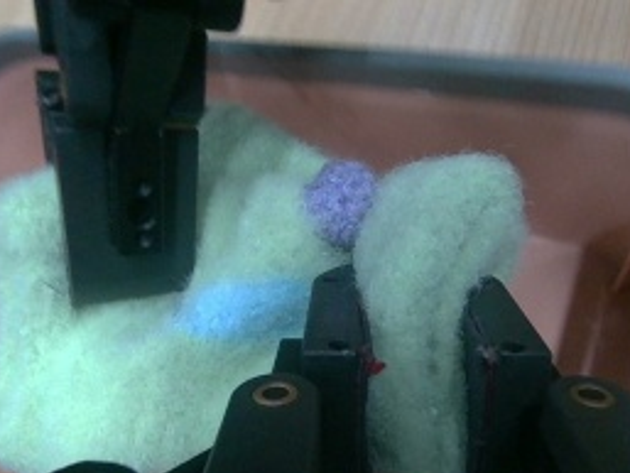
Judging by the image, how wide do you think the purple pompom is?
About 1.2 centimeters
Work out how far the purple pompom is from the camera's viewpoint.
About 10.2 centimeters
